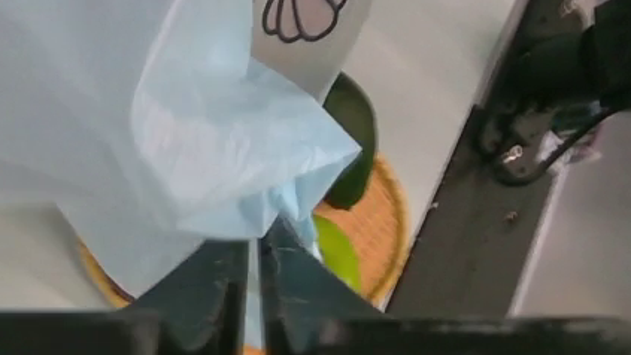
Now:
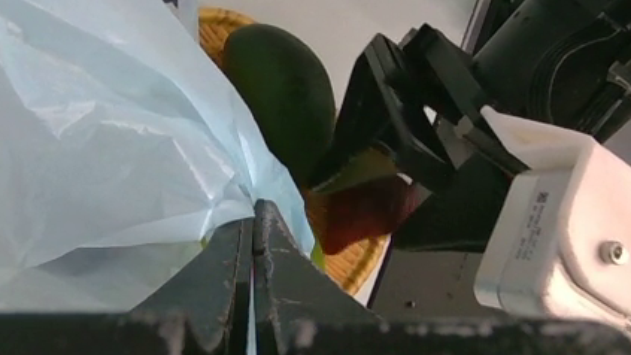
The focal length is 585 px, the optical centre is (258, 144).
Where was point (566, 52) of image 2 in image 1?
moved
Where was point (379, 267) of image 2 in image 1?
[392, 286]
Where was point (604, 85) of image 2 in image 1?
moved
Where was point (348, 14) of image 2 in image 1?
[383, 54]
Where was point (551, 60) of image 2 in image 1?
moved
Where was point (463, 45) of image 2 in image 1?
[479, 91]
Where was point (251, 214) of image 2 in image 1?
moved
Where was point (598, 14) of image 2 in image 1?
moved
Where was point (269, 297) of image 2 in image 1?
on the gripper
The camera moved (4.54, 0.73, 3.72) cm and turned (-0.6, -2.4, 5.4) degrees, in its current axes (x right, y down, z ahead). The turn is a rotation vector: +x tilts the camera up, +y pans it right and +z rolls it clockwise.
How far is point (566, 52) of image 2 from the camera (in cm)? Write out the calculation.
Match in image 1: it moved, so can't triangulate
Estimated depth ≈ 20.1 cm
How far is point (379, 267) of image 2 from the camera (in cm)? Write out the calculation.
Match in image 1: (392, 286)
Lens distortion: small
With the camera's turn undone = (392, 286) rotated by (0.6, 2.4, -5.4) degrees = (430, 267)
Parallax in x = 430 − 379 = 51 px
Pixels from centre = 430 − 258 = 172 px
Depth = (focal length × move right − pixels from centre × move ahead) ÷ parallax = (585 × 4.54 − 172 × 3.72) ÷ 51 = (2655.9 − 639.84) ÷ 51 = 2016.06 ÷ 51 = 39.5 cm
